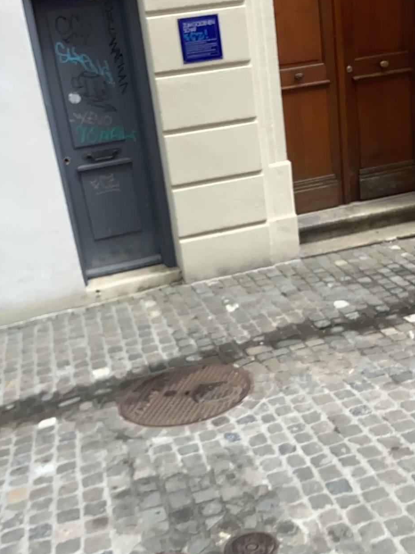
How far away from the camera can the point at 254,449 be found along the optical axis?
10.1 feet

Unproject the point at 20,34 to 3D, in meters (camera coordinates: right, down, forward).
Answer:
(-1.16, -1.50, 4.56)

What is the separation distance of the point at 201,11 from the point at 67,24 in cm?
88

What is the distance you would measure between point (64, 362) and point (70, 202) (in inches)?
48.2

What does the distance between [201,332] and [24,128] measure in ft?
5.75

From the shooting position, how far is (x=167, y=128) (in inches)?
194

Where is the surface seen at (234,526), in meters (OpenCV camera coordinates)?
(0.10, 0.90, 2.57)

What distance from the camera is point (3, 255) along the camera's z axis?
4.97m

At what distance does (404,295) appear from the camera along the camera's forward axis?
454 cm

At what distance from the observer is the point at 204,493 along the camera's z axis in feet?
9.21

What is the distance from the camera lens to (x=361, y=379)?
139 inches

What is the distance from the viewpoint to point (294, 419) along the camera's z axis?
10.7 feet

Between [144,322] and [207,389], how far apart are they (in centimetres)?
110

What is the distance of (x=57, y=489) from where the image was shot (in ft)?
9.93

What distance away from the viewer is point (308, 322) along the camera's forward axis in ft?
14.2

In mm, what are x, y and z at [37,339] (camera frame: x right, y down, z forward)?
(-1103, 406, 4723)
